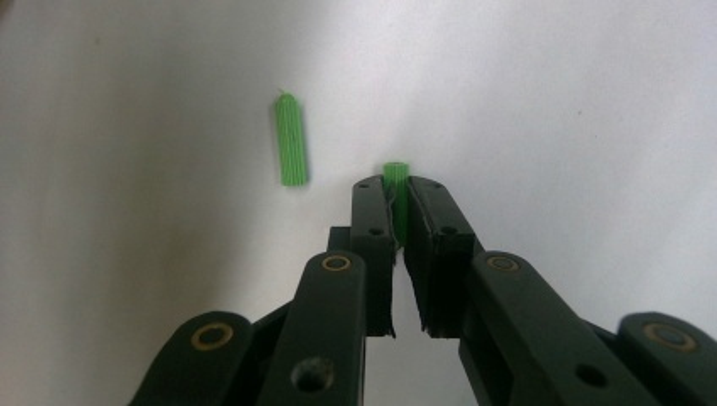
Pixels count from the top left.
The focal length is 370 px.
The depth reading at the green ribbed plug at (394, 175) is 10.8 cm.
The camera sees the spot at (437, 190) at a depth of 9.2 cm.
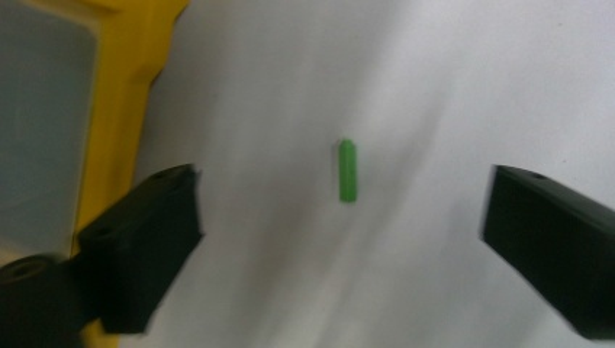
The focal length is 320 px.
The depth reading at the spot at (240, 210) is 14.4 cm.
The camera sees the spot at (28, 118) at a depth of 11.7 cm.
